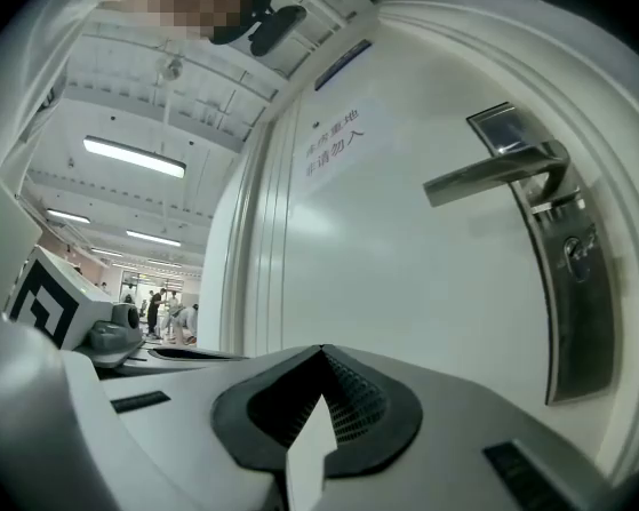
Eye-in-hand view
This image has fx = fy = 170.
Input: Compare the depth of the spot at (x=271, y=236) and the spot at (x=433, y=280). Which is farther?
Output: spot at (x=271, y=236)
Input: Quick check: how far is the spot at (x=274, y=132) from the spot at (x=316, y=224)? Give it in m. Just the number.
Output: 0.823
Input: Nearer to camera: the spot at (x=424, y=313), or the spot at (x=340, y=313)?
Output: spot at (x=424, y=313)
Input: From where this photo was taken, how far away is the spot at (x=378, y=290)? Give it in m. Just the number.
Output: 0.217
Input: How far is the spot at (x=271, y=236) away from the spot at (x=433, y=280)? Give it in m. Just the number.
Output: 0.453
